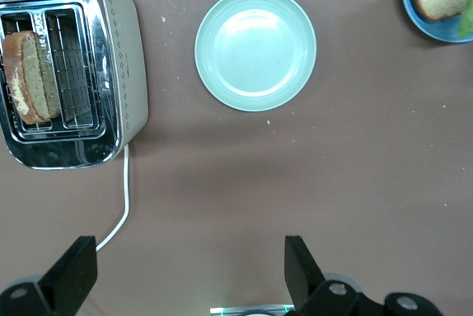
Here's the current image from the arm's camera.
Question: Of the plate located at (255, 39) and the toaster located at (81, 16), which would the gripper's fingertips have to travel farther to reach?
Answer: the plate

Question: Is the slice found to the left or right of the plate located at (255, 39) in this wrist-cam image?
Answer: left

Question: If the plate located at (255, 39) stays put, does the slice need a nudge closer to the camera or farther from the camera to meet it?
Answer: farther

